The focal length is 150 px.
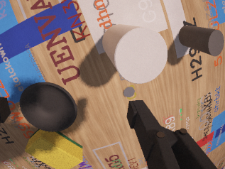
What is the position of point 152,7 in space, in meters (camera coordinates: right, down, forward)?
(0.060, -0.105, 0.185)

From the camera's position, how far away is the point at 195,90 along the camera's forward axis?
260 mm

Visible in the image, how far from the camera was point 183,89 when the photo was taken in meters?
0.252

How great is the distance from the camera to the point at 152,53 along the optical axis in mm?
120

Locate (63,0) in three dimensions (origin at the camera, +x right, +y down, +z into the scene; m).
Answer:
(-0.060, -0.107, 0.161)

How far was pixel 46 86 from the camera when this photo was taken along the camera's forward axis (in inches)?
7.83

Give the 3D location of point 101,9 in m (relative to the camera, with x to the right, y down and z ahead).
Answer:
(-0.013, -0.096, 0.175)

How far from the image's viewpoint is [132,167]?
12.82 inches

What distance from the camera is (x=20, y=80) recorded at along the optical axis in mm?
194

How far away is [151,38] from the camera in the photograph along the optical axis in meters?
0.115

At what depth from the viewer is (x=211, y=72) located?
0.823 ft

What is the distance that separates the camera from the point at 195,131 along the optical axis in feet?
1.027
